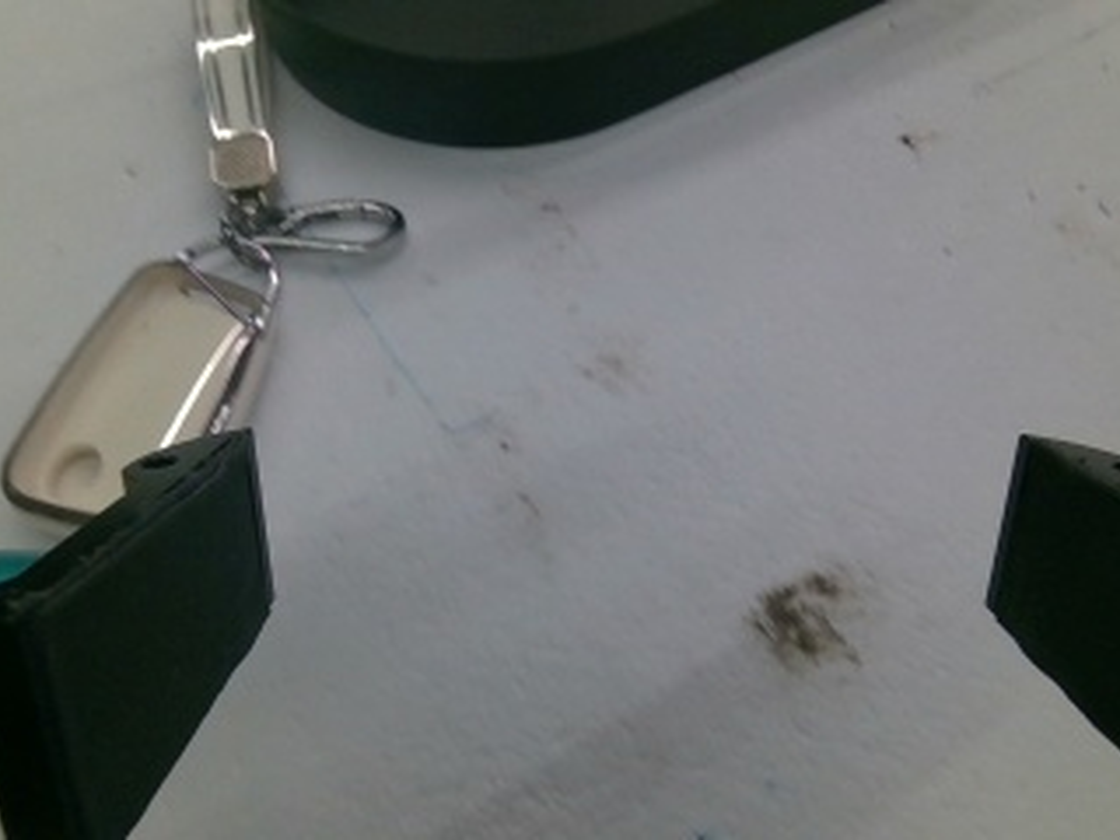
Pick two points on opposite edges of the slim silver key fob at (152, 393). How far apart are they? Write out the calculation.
Physical size ≈ 6.3 cm
Opposite edges: (70, 518), (225, 285)
Apparent size = sqrt((225 - 70)^2 + (518 - 285)^2) = 280 px
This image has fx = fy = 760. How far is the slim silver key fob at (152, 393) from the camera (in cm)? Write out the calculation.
Depth = focal length * physical size / apparent size = 760 * 6.3 / 280 = 17.1 cm
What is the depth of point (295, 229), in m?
0.206
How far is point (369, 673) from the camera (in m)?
0.152
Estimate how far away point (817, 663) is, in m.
0.156
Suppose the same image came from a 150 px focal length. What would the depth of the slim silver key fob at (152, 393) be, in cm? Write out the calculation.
Depth = focal length * physical size / apparent size = 150 * 6.3 / 280 = 3.4 cm
